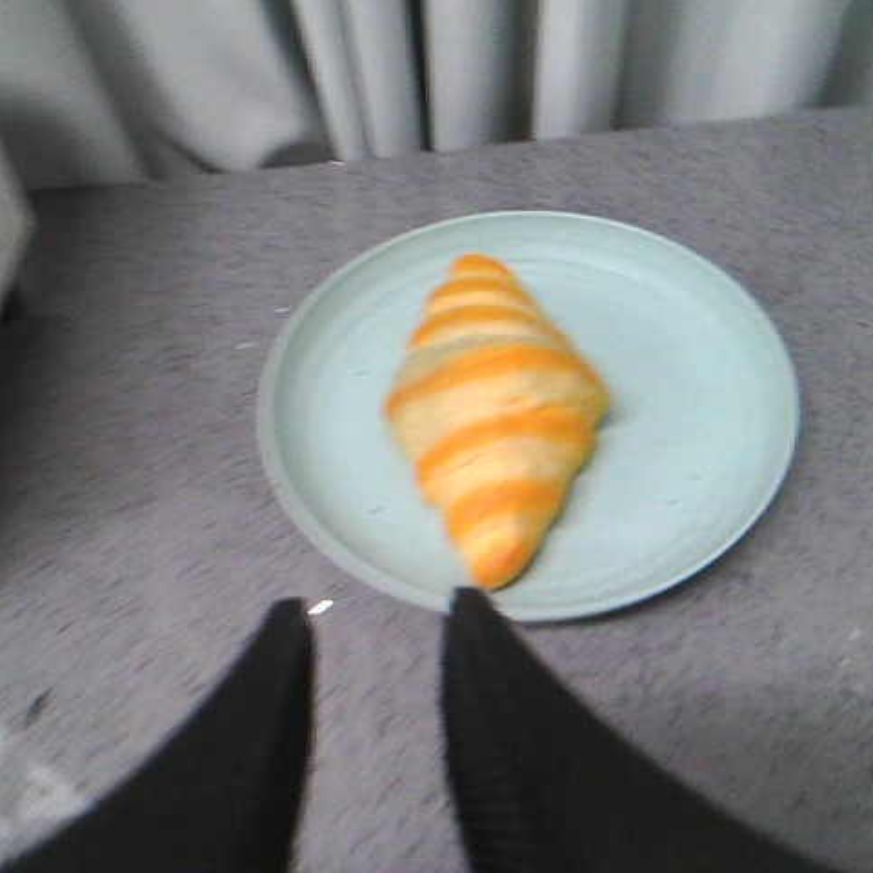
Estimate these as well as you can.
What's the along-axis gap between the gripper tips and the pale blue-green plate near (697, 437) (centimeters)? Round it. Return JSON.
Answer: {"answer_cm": 22}
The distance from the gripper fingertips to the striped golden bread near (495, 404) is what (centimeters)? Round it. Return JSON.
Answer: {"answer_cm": 20}
